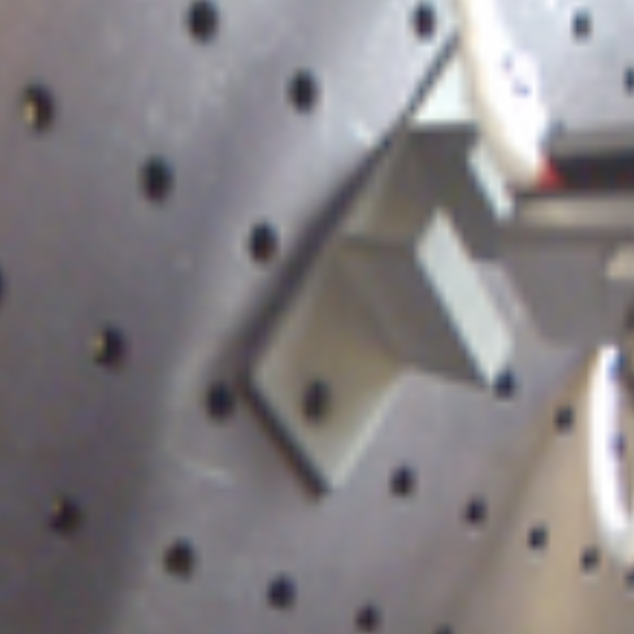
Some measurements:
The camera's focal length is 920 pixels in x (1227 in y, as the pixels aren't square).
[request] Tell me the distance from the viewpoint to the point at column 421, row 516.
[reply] Around 21.0 cm.
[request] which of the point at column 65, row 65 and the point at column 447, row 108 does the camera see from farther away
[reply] I'd go with the point at column 447, row 108.
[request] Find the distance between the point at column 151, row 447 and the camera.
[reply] I'd say 17.0 cm.
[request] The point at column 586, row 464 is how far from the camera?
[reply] 24.3 cm, roughly.
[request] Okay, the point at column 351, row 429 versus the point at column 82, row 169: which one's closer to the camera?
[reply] The point at column 82, row 169 is in front.
